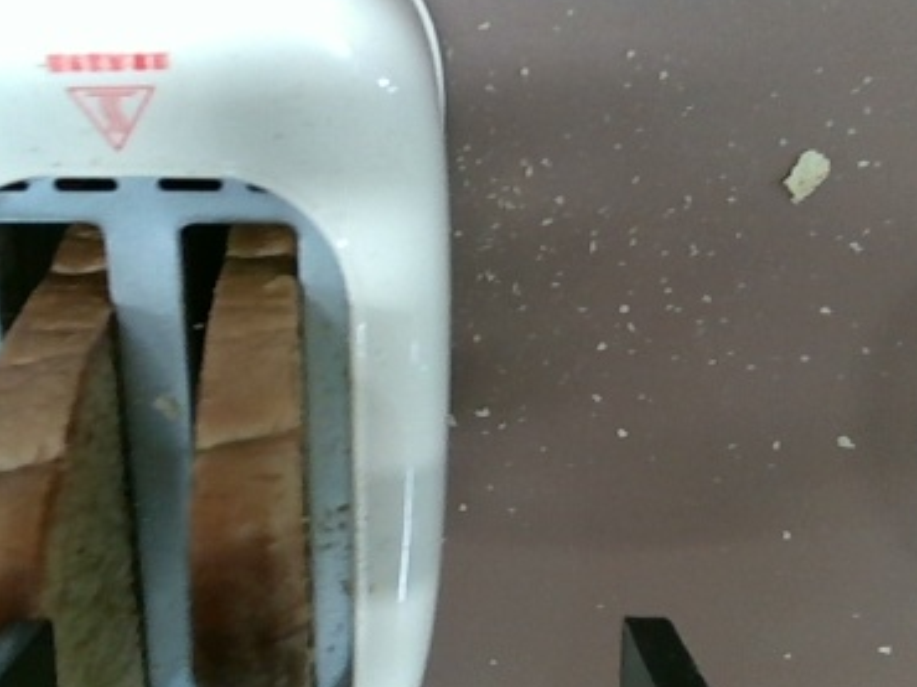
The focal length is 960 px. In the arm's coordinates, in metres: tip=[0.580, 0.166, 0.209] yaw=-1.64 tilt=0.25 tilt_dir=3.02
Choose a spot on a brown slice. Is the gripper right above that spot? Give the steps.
Brown slice: pixel (249, 489)
Where the gripper would land: (359, 474)
Error right in the picture ≈ -0.014 m
Error up in the picture ≈ 0.031 m
Picture right, in the arm's axes = (cos(yaw), sin(yaw)) = (cos(-1.64), sin(-1.64)) = (-0.069, -0.998)
Picture up, in the arm's axes = (-sin(yaw), cos(yaw)) = (0.998, -0.069)
Move = error right × picture right + error up × picture up = -0.014 × (-0.069, -0.998) + 0.031 × (0.998, -0.069) = (0.032, 0.012) m
Goal = tip + move = (0.580, 0.166) + (0.032, 0.012) = (0.612, 0.178) m
Length of the move = √(0.032² + 0.012²) = 0.034 m
Lined up (within 0.02 m)? 0.034 ≥ 0.02, so no
